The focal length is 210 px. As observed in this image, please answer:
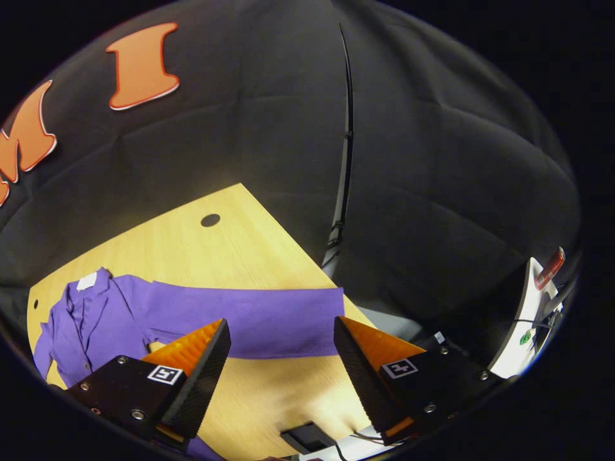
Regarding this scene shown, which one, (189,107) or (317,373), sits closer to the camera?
(317,373)

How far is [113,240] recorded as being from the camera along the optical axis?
433mm

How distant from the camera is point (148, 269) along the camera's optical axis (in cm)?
36.1

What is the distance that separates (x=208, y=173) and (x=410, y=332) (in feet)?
4.042

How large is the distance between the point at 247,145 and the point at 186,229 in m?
0.317

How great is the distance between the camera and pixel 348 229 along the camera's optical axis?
2.988 ft

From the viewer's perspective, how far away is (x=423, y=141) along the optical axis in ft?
1.559

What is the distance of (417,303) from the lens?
0.834 metres

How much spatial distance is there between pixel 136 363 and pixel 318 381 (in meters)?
0.256

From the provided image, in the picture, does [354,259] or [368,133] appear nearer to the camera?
[368,133]

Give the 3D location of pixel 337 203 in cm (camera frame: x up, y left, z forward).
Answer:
(12.7, -12.8, 86.0)

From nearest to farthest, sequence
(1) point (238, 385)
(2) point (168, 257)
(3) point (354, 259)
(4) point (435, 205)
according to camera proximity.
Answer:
(1) point (238, 385) < (2) point (168, 257) < (4) point (435, 205) < (3) point (354, 259)

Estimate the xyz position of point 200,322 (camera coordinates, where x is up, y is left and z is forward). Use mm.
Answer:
(-176, 173, 280)

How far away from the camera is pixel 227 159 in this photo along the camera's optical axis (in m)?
0.527

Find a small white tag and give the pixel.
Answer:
[86,280]

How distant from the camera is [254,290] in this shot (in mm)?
339

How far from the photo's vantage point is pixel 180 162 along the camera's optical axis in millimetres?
444

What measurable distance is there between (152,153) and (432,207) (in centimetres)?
82.2
